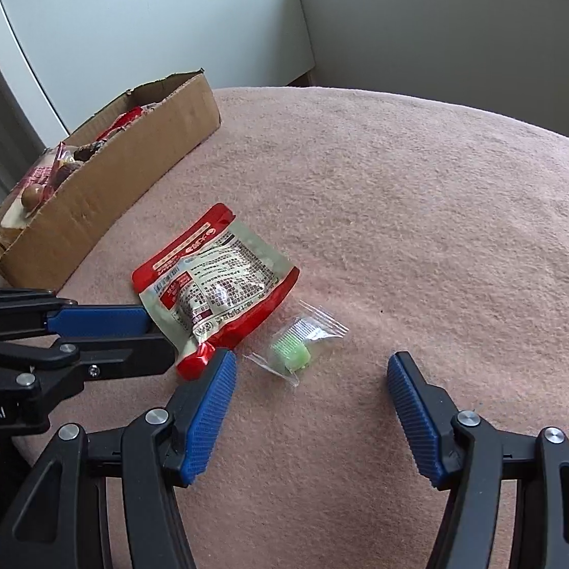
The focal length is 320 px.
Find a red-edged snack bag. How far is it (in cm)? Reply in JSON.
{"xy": [210, 287], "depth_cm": 14.8}
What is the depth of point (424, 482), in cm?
9.3
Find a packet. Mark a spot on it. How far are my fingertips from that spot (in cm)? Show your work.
Where the fingertips would meet: pixel (309, 361), depth: about 12.9 cm
Packet: pixel (299, 343), depth: about 13.5 cm
Forward = object depth - fingertip depth = 13.5 - 12.9 = 0.6 cm
Right of the fingertips: about -0.5 cm
Down from the fingertips: about -0.7 cm
Distance = sqrt(forward^2 + right^2 + down^2) = sqrt(0.6^2 + (-0.5)^2 + (-0.7)^2) = 1.0 cm
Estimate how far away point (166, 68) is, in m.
0.406
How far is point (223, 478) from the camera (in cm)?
10.7
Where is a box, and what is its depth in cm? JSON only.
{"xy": [137, 156], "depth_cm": 22.1}
